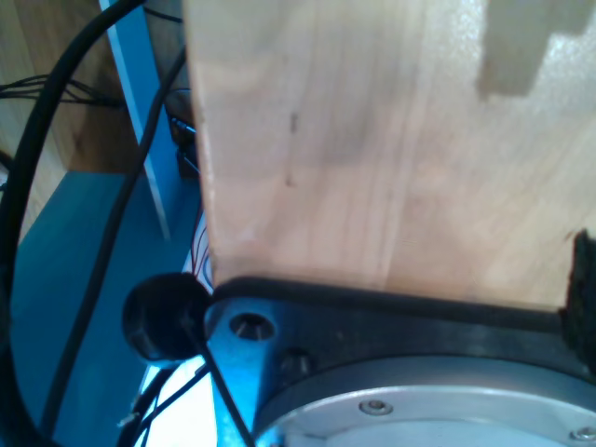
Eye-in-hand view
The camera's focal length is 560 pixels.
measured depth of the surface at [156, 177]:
40.4 in
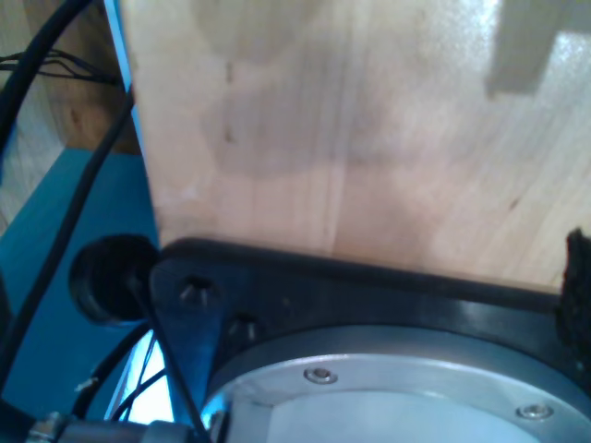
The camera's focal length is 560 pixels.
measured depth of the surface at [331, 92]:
4.0 in
